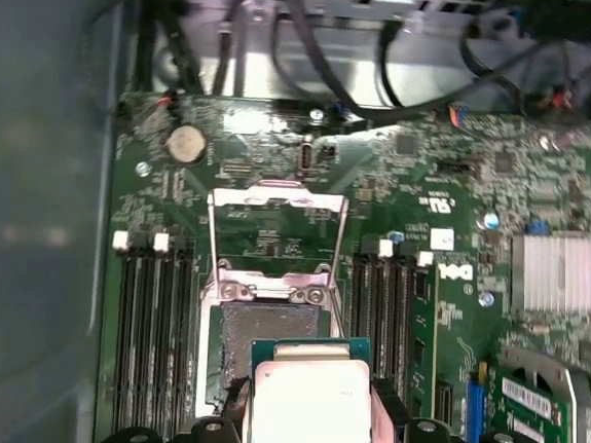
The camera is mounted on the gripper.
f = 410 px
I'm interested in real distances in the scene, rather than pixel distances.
Can you estimate how far the point at (328, 72) is from the point at (140, 254)? -> Around 130 mm.
What's the camera's distance to the point at (464, 82)? -> Around 252 mm.
What's the depth to the point at (328, 72)? -> Around 186 mm.
Find out if the point at (53, 67) is farther than 200 mm from the camera -> No.
